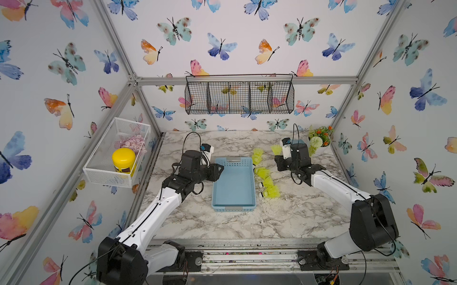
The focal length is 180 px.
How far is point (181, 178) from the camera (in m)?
0.609
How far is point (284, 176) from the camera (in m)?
1.021
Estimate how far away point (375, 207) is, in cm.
48.4
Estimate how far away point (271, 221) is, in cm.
86.7
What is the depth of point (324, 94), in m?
1.044
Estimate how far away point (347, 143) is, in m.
1.092
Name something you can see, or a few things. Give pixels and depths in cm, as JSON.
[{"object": "artificial plant in white pot", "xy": [320, 137], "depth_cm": 99.8}, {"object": "aluminium base rail", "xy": [269, 256], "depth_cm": 77.5}]
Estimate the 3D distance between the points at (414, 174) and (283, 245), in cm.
58.6
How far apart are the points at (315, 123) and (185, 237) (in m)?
1.039
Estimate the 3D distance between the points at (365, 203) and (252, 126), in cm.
84.6
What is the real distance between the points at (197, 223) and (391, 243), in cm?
86.2
